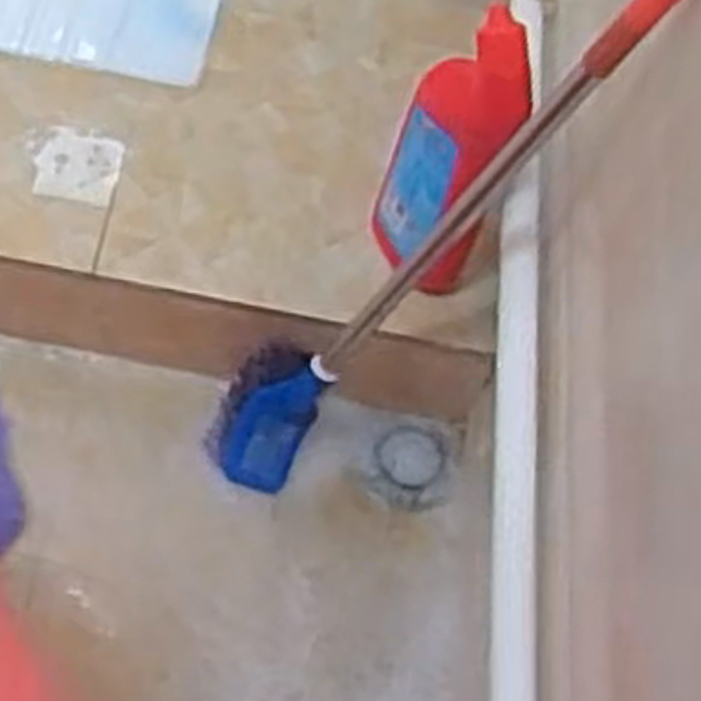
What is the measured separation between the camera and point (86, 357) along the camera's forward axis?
1.001 m

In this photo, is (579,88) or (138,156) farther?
(138,156)

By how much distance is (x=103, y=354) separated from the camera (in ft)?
3.284

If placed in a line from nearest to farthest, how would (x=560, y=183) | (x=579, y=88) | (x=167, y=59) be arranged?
(x=579, y=88), (x=560, y=183), (x=167, y=59)

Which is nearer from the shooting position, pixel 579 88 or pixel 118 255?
pixel 579 88

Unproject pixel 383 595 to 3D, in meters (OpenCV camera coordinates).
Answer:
(0.022, 0.170, 0.950)

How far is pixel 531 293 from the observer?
86.2 cm

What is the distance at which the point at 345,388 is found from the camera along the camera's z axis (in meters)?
1.028

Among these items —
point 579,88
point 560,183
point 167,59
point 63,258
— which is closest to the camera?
point 579,88

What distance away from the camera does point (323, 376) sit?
0.904 metres

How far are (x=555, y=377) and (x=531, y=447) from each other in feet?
0.153

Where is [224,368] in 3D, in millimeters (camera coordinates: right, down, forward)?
(-95, 14, 1001)

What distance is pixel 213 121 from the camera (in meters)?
1.005

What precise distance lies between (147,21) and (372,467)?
0.400 meters

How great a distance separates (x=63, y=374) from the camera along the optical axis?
0.996 meters

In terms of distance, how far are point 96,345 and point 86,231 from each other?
3.95 inches

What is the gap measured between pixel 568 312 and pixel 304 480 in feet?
0.805

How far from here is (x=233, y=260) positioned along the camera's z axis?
3.099 ft

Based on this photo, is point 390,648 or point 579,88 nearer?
point 579,88

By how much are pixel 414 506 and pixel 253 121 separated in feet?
1.027

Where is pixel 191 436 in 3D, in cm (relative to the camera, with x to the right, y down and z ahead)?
(-11.8, 6.4, 98.8)

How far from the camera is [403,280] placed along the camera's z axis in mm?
870

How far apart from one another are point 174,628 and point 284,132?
14.78 inches
